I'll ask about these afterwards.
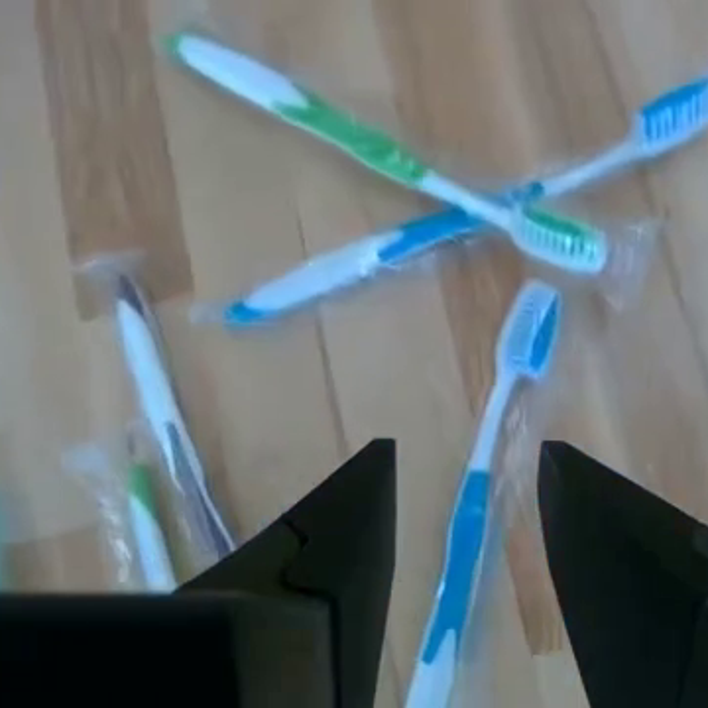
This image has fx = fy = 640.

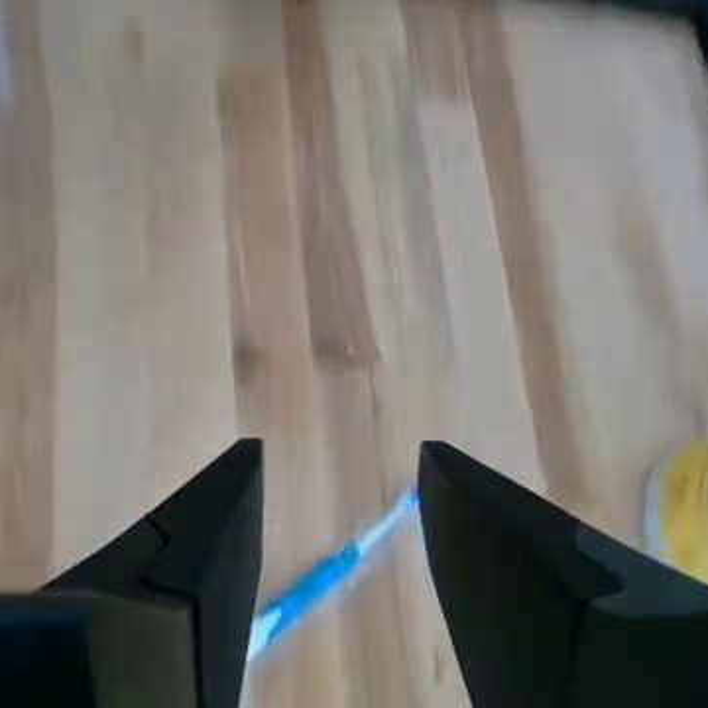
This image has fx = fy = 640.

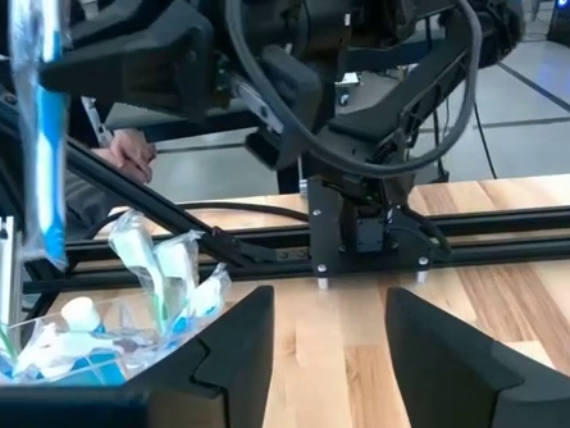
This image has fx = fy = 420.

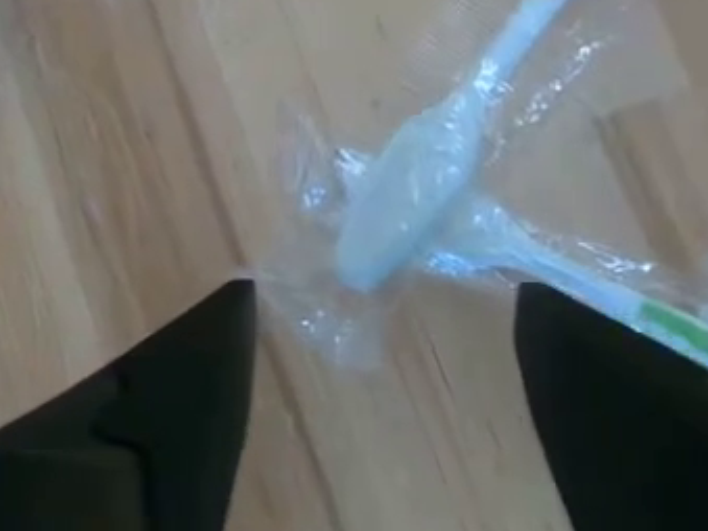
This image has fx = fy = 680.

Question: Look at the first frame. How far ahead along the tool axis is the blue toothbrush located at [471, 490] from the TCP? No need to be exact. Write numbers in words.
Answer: eight centimetres

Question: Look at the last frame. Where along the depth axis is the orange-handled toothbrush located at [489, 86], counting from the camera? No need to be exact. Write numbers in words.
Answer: fourteen centimetres

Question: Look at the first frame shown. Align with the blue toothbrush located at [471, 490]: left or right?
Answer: right

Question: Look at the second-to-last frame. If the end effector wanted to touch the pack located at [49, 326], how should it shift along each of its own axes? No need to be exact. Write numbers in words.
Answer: nineteen centimetres left; twelve centimetres down; seventeen centimetres forward

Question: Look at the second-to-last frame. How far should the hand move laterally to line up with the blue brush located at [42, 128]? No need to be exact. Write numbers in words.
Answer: thirteen centimetres left

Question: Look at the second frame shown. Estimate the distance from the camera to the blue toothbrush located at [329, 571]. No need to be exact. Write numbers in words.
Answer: thirty-one centimetres

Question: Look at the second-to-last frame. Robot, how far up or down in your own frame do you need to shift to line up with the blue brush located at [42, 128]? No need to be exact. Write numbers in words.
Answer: three centimetres up

